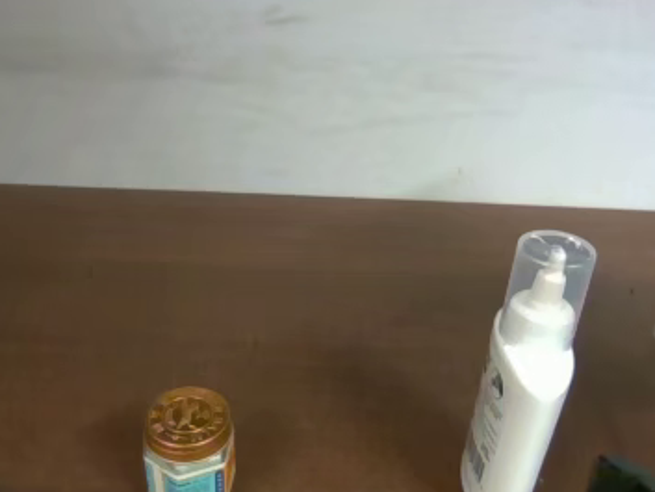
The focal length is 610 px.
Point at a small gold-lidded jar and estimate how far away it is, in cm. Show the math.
Pixel: (190, 459)
Edge pixels: (143, 451), (232, 451)
Apparent span = 232 - 143 = 89 px
Actual span ≈ 4.0 cm
Depth = focal length × actual span / apparent span = 610 × 4.0 / 89 = 27.4 cm
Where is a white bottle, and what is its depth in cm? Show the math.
Pixel: (531, 361)
Edge pixels: (485, 370), (566, 388)
Apparent span = √((566 - 485)² + (388 - 370)²) = 83 px
Actual span ≈ 3.3 cm
Depth = focal length × actual span / apparent span = 610 × 3.3 / 83 = 24.3 cm
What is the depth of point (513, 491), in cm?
27.0
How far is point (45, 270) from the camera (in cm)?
48.9
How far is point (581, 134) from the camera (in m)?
0.60
